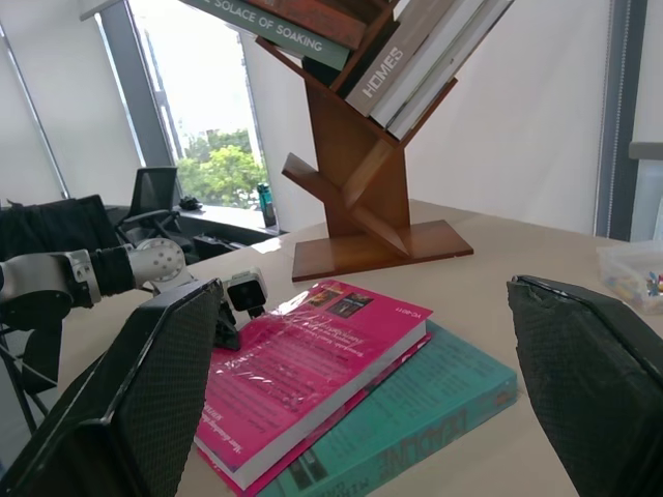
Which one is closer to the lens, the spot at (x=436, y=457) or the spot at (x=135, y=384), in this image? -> spot at (x=135, y=384)
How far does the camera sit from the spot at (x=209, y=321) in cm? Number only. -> 9.3
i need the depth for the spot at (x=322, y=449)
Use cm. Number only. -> 29.5
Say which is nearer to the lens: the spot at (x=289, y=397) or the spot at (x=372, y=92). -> spot at (x=289, y=397)
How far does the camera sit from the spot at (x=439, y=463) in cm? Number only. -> 29.4
